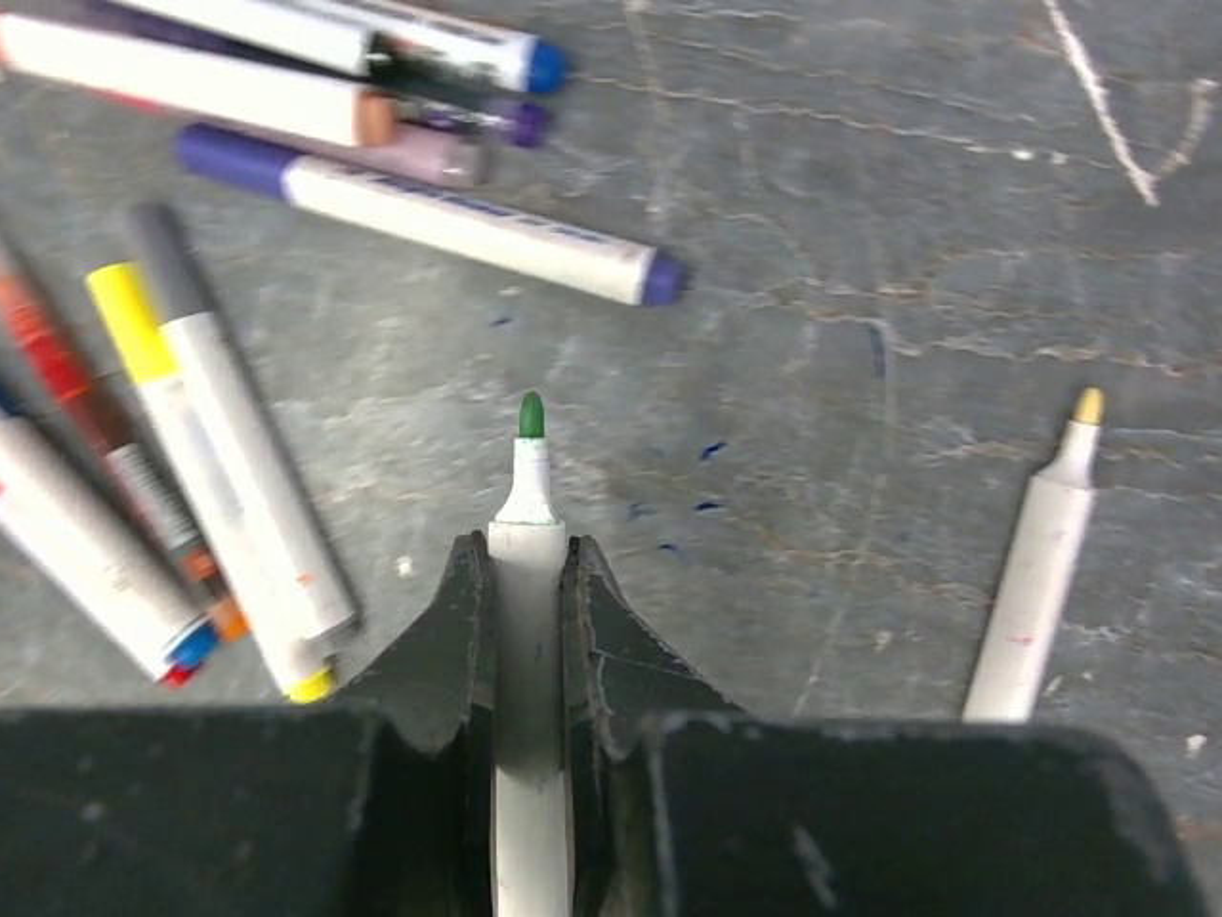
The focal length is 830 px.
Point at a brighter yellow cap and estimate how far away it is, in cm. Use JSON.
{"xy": [113, 285], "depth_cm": 20.7}
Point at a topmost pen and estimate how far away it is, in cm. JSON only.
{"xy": [497, 56], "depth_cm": 17.7}
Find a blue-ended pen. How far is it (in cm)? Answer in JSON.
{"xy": [147, 616], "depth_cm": 21.8}
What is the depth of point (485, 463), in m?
0.20
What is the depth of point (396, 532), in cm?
21.2
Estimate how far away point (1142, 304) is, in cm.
17.4
